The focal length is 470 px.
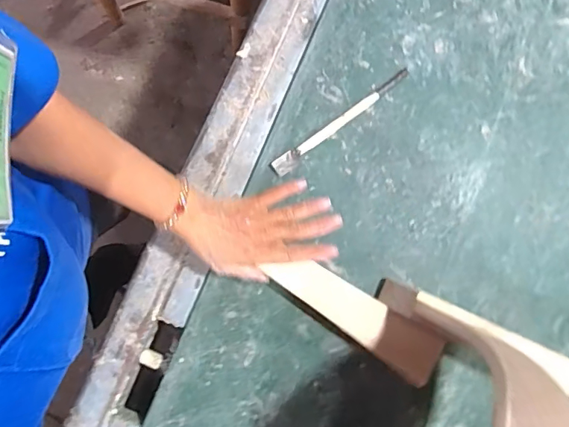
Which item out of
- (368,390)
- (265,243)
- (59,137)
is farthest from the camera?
(368,390)

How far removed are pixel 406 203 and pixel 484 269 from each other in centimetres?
11.3

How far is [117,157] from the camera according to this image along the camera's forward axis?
407 mm

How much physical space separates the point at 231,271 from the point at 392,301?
0.176 meters

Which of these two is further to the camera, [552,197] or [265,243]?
[552,197]

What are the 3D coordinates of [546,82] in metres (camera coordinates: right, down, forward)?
(0.322, -0.168, 0.604)

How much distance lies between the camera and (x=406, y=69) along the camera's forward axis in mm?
582

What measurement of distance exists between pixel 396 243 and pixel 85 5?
1.120 metres

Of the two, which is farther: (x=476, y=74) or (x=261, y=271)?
(x=476, y=74)

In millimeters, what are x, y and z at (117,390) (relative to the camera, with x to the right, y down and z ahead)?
(-189, 192, 543)

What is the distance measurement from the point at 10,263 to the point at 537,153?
586 mm

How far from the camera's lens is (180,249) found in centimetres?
55.7

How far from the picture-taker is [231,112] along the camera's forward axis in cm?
56.7

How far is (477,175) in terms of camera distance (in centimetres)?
59.2

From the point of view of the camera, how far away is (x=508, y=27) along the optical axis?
23.61 inches

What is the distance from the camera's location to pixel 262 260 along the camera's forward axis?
517 mm

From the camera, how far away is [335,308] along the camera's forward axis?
54.3 centimetres

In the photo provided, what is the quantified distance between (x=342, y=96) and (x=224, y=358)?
0.337 meters

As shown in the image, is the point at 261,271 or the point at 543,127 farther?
the point at 543,127

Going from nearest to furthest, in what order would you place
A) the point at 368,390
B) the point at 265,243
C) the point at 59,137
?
1. the point at 59,137
2. the point at 265,243
3. the point at 368,390

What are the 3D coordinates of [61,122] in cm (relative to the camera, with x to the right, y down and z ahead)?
(-18.7, -7.6, 36.7)

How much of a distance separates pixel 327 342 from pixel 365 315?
56 millimetres

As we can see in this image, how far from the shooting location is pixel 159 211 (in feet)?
1.476
